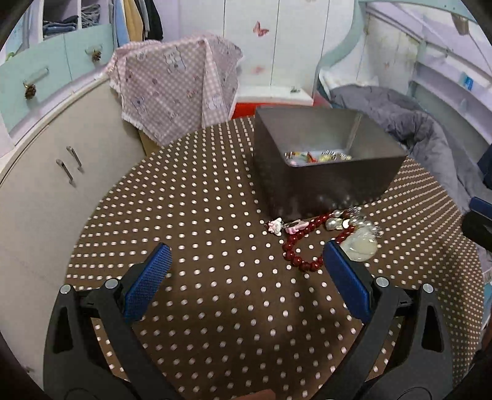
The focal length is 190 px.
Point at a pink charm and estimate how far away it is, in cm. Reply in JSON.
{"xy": [291, 230], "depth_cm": 15.1}
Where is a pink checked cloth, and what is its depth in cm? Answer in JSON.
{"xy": [175, 89], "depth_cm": 72.3}
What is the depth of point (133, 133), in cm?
86.1
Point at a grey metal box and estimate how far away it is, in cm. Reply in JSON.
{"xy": [308, 190], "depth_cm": 13.9}
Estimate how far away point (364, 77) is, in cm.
126.7
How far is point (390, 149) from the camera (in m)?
0.16
